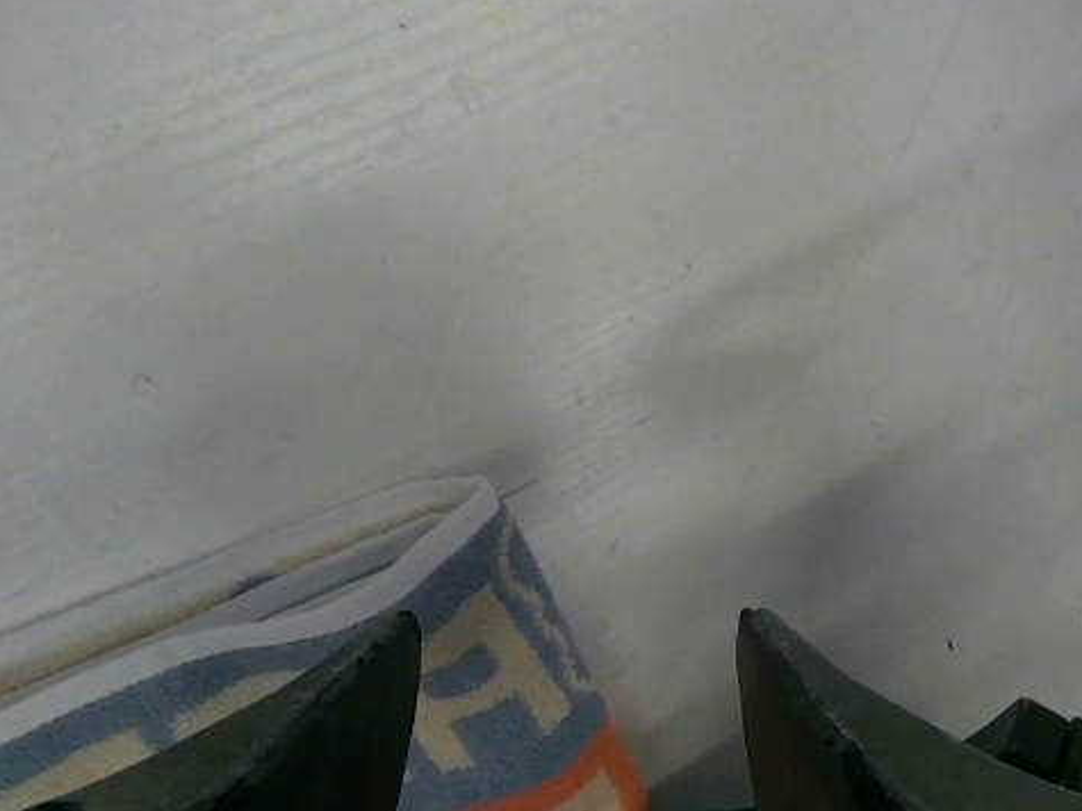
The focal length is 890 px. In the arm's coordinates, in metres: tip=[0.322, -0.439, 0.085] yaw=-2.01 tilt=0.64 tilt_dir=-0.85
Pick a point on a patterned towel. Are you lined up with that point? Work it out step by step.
Patterned towel: pixel (39, 709)
Spot straight below the gripper: (521, 519)
Offset right in the picture: about -0.100 m
Offset up in the picture: about -0.032 m
Picture right, in the arm's axes = (cos(yaw), sin(yaw)) = (cos(-2.01), sin(-2.01)) = (-0.425, -0.905)
Picture up, in the arm's axes = (-sin(yaw), cos(yaw)) = (0.905, -0.425)
Move = offset right * picture right + offset up * picture up = -0.100 * (-0.425, -0.905) + (-0.032) * (0.905, -0.425) = (0.014, 0.104) m
Goal = tip + move = (0.322, -0.439) + (0.014, 0.104) = (0.336, -0.335) m
Length of the move = sqrt(0.014^2 + 0.104^2) = 0.105 m
Lined up (within 0.02 m)? 0.105 >= 0.02, so no
